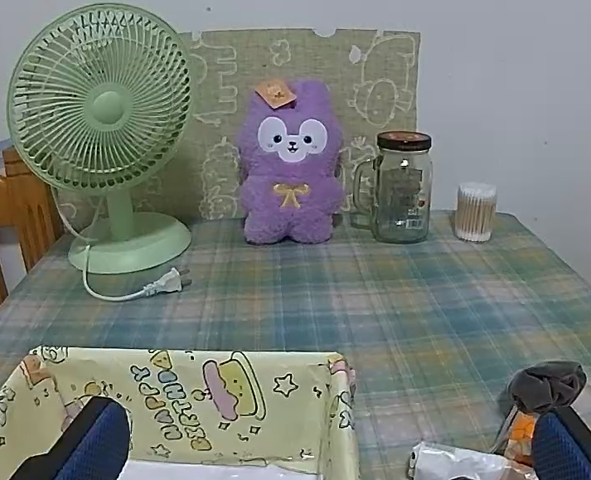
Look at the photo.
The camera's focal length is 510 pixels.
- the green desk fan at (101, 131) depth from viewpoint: 0.50 m
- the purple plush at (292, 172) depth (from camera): 0.65 m
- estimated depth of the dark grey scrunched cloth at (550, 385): 0.32 m
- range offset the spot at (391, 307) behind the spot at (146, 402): 0.22 m
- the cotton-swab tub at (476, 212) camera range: 0.66 m
